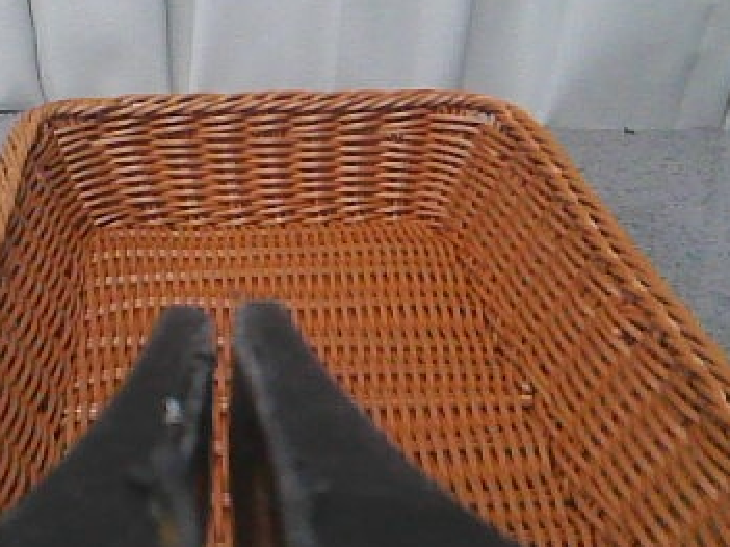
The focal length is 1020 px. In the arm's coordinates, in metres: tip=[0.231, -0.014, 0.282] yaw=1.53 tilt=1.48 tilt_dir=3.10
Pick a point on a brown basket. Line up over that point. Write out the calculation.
Brown basket: pixel (75, 198)
Where the gripper would land: below the picture
Gap right in the picture ≈ -0.055 m
Gap up in the picture ≈ 0.329 m
Picture right, in the arm's axes = (cos(yaw), sin(yaw)) = (cos(1.53), sin(1.53)) = (0.041, 0.999)
Picture up, in the arm's axes = (-sin(yaw), cos(yaw)) = (-0.999, 0.041)
Move = gap right × picture right + gap up × picture up = -0.055 × (0.041, 0.999) + 0.329 × (-0.999, 0.041) = (-0.331, -0.041) m
Target = tip + move = (0.231, -0.014) + (-0.331, -0.041) = (-0.100, -0.055) m
Length of the move = √((-0.331)² + (-0.041)²) = 0.334 m
Already lined up (within 0.02 m)? 0.334 ≥ 0.02, so no
